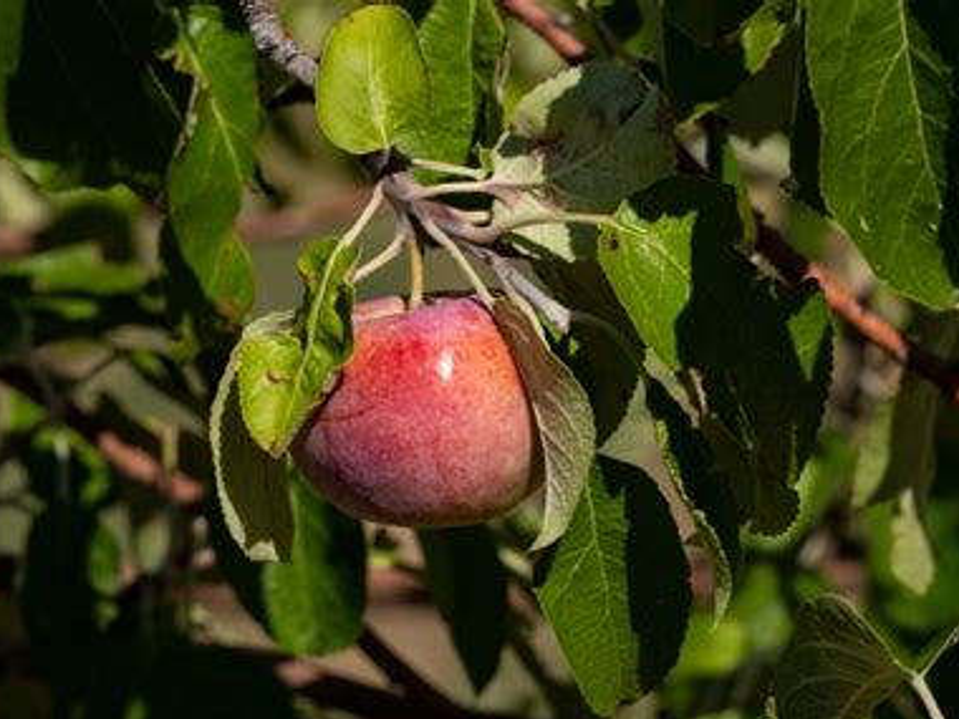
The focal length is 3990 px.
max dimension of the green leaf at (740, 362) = 4 in
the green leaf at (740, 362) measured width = 2 in
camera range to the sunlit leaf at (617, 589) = 45 in
